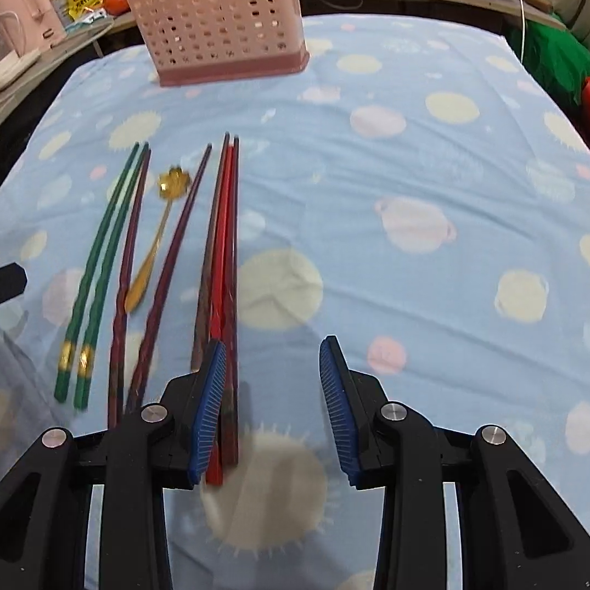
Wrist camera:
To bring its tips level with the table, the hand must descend 3.7 cm.
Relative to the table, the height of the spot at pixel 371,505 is 0.0 cm.
